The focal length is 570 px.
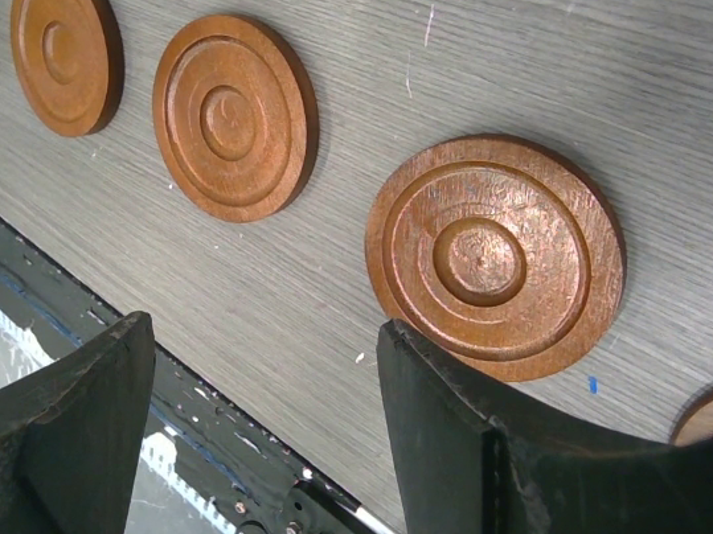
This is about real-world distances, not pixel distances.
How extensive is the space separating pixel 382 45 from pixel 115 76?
18.0 cm

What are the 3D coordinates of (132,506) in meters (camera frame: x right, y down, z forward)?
(-0.211, 0.227, 0.517)

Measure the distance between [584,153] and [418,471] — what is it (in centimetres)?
16.1

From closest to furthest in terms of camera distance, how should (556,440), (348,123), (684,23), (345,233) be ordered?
1. (556,440)
2. (684,23)
3. (348,123)
4. (345,233)

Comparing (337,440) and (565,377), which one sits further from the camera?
(337,440)

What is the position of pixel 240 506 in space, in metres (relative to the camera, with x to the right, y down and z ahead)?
(-0.086, 0.178, 0.417)

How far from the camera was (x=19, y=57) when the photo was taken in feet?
1.209

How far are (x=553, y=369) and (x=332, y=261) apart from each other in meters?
0.118

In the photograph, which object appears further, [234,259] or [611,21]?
[234,259]

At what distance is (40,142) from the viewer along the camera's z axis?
0.409 meters

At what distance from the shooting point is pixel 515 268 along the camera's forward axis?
250 mm

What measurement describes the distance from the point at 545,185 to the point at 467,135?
38mm

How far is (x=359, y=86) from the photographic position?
0.265 metres

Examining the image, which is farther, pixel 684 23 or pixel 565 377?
pixel 565 377

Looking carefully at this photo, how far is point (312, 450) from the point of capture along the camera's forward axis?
0.365 meters

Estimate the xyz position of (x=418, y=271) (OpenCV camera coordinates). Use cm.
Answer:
(2.8, 0.2, 27.1)

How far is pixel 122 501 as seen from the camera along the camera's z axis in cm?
11.5

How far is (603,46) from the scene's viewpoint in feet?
0.703

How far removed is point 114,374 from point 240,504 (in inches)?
13.67

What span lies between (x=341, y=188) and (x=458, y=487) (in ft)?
0.702

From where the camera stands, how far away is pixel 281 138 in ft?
0.933

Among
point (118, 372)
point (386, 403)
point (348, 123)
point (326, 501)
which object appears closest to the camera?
point (118, 372)

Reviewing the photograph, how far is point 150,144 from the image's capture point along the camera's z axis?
0.348m
